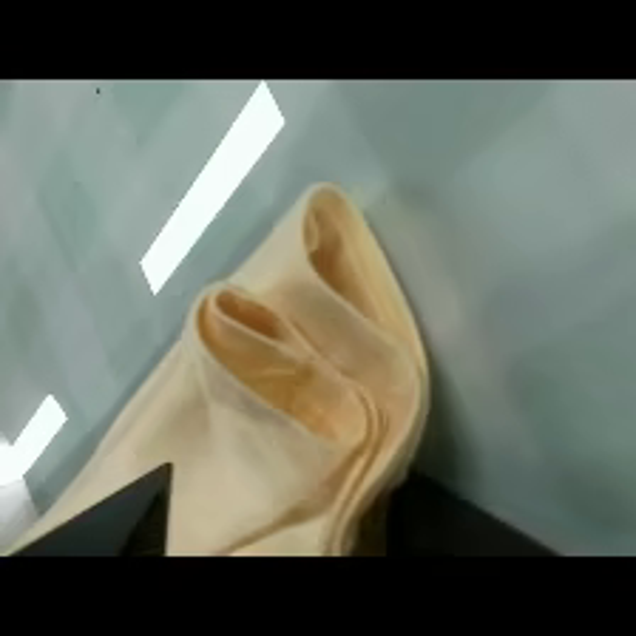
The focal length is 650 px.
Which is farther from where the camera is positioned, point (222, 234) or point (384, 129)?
point (222, 234)

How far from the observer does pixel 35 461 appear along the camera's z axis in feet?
1.14

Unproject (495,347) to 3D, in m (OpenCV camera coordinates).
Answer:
(0.048, -0.001, 0.141)

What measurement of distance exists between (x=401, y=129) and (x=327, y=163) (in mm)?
24

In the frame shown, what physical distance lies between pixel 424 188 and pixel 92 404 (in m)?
0.19

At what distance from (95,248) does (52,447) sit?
122 millimetres

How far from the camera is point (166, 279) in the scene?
225mm

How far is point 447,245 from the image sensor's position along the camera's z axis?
144 millimetres

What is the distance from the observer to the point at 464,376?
0.15 metres

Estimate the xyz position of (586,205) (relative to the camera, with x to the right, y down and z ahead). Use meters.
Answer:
(0.058, -0.028, 0.122)

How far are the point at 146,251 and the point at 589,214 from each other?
150 millimetres

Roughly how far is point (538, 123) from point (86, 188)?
0.577 feet

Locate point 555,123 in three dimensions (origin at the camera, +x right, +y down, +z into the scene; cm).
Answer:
(5.3, -4.4, 12.4)

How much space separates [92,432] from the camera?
0.957ft

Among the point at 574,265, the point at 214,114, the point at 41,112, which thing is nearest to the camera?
the point at 574,265

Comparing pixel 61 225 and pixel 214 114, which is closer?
pixel 214 114

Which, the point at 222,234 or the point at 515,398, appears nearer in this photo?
the point at 515,398

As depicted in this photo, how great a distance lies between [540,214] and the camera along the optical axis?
0.421 feet

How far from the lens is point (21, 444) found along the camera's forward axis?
0.35 m

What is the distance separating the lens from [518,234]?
0.434 feet

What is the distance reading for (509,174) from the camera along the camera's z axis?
13.1cm

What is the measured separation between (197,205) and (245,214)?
0.89 inches

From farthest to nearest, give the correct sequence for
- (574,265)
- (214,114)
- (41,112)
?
(41,112) > (214,114) > (574,265)
